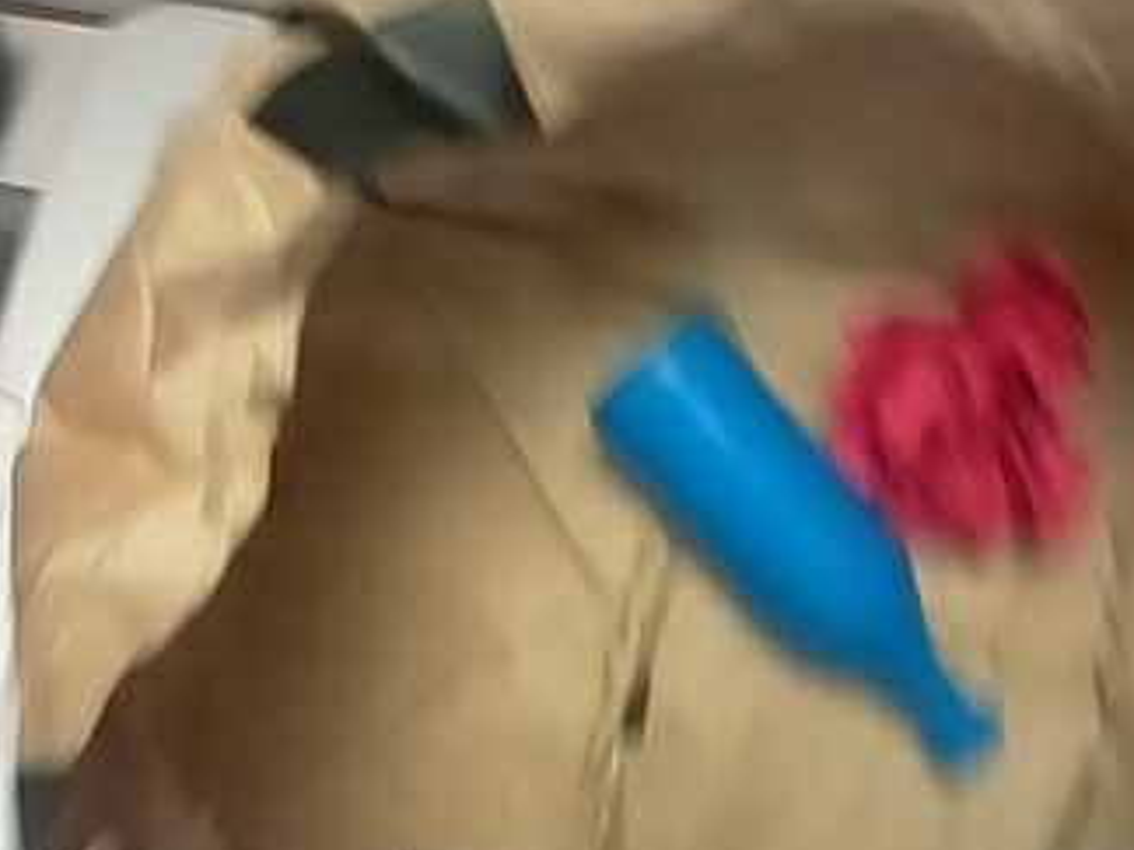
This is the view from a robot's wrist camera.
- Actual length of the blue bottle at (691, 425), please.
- approximately 4.5 inches
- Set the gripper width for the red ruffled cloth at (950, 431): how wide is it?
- approximately 2.0 inches
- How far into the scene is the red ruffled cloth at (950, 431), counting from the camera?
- approximately 9.4 inches
